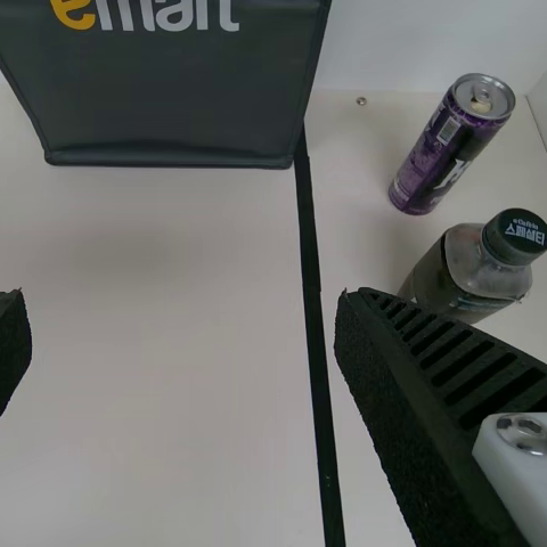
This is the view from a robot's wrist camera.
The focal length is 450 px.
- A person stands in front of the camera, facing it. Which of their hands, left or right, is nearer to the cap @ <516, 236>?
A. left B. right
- A
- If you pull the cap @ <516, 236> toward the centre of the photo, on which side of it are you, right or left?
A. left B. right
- A
